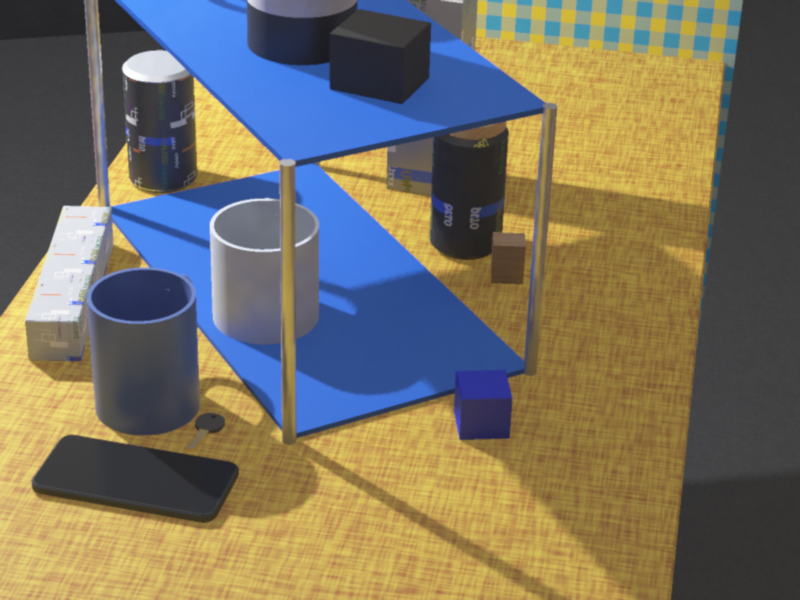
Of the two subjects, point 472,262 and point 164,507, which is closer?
point 164,507

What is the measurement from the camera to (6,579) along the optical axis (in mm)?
1268

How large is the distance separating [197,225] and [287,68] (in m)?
0.304

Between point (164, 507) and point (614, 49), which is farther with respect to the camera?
point (614, 49)

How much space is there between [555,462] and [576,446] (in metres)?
0.028

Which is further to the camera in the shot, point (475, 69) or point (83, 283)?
point (83, 283)

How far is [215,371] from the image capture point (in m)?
1.495

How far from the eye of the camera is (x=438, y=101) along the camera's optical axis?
1.382m

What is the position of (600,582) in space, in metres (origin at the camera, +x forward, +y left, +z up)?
(1.281, -0.140, -0.197)

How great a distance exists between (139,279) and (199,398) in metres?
0.105

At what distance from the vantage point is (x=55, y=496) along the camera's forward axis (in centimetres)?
134.6

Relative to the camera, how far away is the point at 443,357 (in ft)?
4.960

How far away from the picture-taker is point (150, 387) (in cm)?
139.4

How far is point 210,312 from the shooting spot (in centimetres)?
156.2

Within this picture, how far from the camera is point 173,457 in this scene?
1.379 meters

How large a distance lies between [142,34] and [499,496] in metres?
2.822

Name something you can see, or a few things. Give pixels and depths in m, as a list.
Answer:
- key (206,428): 1.420 m

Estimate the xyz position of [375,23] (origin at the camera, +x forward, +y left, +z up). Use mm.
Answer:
(1387, 19, 209)
